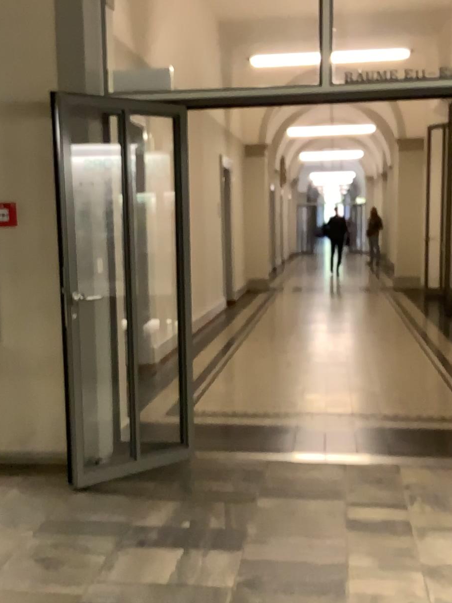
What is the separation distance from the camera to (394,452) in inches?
185

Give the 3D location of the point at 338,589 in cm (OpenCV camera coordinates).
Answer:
(44, 114, 311)

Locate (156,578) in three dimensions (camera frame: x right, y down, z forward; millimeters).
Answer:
(-286, 1137, 3239)

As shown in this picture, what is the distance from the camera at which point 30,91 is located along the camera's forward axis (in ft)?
15.0

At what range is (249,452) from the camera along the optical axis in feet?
15.6

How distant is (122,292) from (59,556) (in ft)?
4.97

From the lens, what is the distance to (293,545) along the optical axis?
3533mm

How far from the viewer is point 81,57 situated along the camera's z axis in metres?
4.49

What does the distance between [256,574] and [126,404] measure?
1.55 metres

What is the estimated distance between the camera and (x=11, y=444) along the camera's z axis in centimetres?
482

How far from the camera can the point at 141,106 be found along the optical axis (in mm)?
4423

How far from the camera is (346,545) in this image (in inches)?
139

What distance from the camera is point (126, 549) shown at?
11.6 feet

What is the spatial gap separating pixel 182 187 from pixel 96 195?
2.02 feet

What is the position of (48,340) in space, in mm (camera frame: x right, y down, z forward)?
(-1057, 234, 4735)
